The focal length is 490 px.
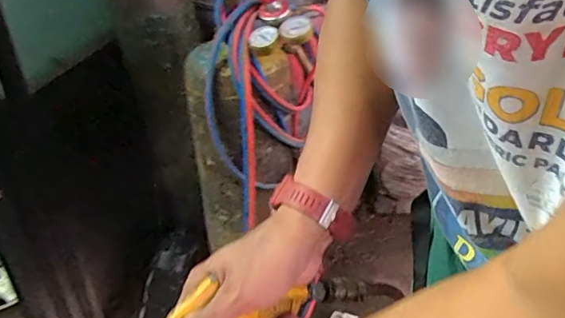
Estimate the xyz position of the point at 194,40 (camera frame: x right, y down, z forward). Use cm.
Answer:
(-25.5, -35.1, 144.2)

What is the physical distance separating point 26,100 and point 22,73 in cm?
7.0

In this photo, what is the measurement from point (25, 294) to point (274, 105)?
794 mm

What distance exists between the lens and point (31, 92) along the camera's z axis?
123.6 cm

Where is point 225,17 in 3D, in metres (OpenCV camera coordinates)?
(-0.127, -0.322, 1.096)

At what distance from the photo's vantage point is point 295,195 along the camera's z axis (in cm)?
41.3

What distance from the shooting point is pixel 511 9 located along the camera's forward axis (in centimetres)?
19.8

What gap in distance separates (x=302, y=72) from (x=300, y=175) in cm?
83.6

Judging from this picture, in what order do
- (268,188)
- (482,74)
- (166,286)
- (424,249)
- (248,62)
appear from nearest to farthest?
(482,74)
(424,249)
(248,62)
(268,188)
(166,286)

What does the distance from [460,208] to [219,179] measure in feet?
3.229

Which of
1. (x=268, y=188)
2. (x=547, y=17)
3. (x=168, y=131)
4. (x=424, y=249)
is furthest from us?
(x=168, y=131)

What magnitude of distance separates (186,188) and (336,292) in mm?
1276

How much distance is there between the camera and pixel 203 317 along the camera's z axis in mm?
375

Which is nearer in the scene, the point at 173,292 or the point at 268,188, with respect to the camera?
the point at 268,188

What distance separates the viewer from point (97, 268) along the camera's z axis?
4.860 feet

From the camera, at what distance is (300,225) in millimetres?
402

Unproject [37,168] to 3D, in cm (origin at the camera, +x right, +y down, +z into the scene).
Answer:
(-58.8, 1.8, 125.6)

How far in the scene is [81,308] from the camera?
145.5 cm

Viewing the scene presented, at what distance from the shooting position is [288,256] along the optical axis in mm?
395

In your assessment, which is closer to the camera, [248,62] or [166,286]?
[248,62]

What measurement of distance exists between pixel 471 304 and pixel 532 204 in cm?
6.9

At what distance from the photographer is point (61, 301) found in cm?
140.9

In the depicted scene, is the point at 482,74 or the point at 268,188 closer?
the point at 482,74
